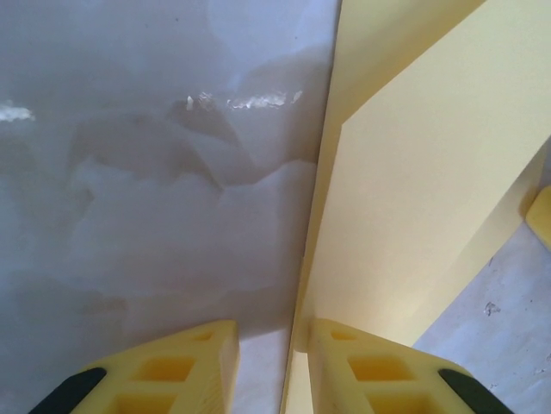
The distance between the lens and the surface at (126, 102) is sixty-five millimetres.
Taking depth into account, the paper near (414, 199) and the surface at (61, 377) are one hundred four millimetres apart.
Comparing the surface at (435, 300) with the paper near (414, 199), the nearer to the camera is the paper near (414, 199).
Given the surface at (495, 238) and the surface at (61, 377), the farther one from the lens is the surface at (495, 238).
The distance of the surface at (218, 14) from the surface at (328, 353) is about seventy-two millimetres.
